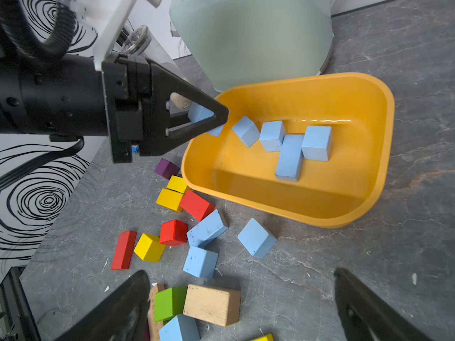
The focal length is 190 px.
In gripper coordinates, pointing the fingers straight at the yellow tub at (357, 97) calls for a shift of 0.133 m to the right and 0.059 m up.
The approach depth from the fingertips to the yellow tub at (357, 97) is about 0.171 m.
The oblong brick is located 0.185 m from the end effector's fingertips.
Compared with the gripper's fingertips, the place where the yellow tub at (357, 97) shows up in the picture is higher.
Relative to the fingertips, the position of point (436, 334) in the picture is lower.
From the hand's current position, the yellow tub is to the right.
